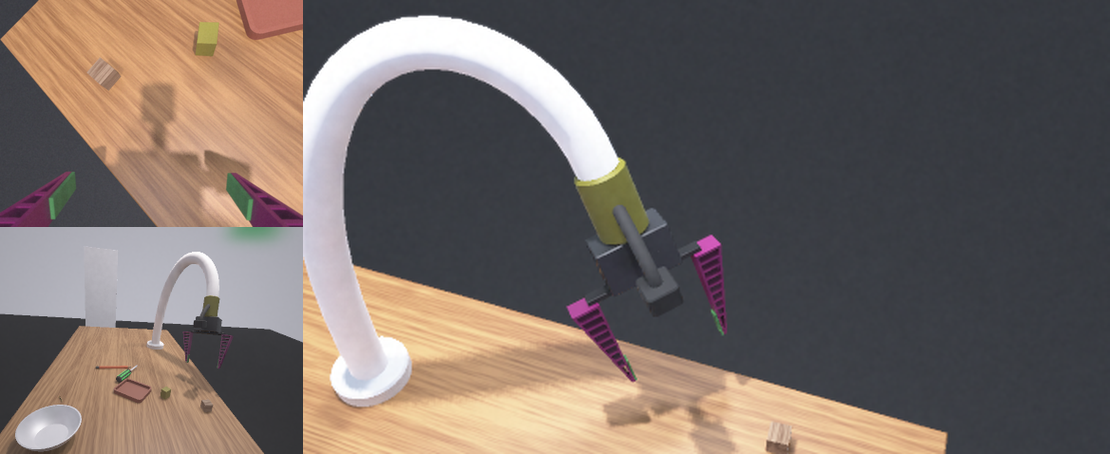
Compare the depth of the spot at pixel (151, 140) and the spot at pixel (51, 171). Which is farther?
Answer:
spot at pixel (51, 171)
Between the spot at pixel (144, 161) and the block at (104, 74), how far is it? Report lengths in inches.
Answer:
4.4
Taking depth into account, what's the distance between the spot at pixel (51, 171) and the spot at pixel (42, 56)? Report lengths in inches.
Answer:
45.8
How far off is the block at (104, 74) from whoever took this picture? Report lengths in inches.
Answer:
8.3
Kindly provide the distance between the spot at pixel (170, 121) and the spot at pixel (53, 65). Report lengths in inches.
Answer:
7.2
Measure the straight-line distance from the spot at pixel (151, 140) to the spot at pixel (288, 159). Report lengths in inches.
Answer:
5.6
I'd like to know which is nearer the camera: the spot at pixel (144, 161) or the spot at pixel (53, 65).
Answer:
spot at pixel (144, 161)
